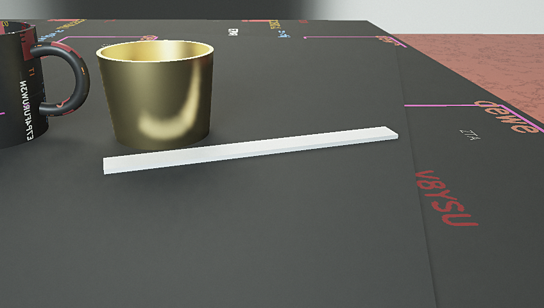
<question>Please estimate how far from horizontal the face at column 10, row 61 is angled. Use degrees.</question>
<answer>89 degrees.</answer>
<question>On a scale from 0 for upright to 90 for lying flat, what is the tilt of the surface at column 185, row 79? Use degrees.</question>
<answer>5 degrees.</answer>
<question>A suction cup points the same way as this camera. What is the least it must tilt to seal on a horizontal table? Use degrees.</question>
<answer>67 degrees.</answer>
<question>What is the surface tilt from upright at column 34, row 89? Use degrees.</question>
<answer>2 degrees.</answer>
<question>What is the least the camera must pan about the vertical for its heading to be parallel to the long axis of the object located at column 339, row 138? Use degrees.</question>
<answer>71 degrees.</answer>
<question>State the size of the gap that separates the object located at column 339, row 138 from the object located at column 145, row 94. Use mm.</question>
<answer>10 mm.</answer>
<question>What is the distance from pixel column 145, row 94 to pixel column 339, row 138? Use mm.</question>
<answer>138 mm.</answer>
